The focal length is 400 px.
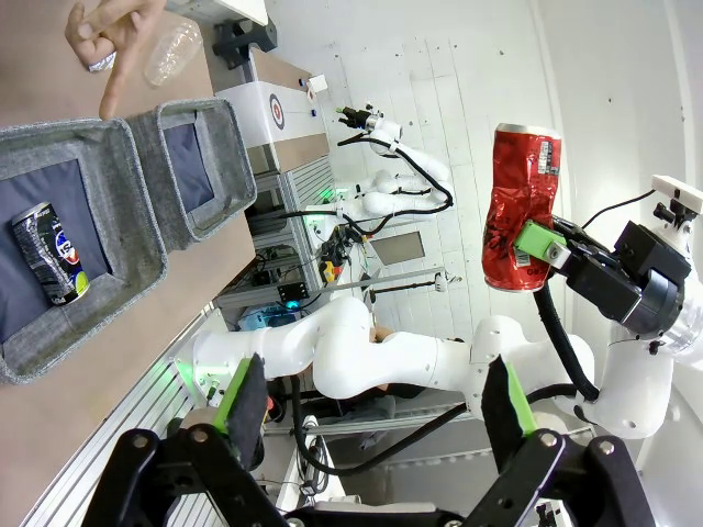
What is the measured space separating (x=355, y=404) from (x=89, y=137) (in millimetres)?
2638

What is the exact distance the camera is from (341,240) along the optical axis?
2232mm

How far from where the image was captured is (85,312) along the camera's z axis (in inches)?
16.03

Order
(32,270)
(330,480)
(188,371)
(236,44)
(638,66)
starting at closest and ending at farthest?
(32,270) < (188,371) < (330,480) < (638,66) < (236,44)

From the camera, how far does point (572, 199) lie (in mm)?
2978

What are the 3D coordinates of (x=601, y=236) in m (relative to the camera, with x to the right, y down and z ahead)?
(1.816, -0.240, 2.553)

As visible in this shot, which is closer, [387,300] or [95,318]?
[95,318]

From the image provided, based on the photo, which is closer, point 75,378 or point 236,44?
point 75,378

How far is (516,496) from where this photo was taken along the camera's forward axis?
0.080 meters

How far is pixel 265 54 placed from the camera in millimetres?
1724

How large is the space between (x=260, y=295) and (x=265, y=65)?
1.163 m

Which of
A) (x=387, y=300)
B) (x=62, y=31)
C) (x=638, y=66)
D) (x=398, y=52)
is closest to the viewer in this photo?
(x=62, y=31)

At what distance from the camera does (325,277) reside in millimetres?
2050

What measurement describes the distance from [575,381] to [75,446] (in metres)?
0.587

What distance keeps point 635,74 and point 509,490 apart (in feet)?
8.521

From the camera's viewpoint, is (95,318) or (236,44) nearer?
(95,318)

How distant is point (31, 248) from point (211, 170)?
500 millimetres

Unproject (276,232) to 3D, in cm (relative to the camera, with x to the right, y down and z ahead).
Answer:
(-38.5, -18.1, 192.3)

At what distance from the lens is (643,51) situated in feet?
5.174

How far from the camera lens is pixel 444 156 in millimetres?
3225

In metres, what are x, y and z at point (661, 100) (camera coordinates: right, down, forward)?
(1.672, -0.920, 1.567)

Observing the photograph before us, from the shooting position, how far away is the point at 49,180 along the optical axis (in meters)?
0.372

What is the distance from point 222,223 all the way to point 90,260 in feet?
0.837
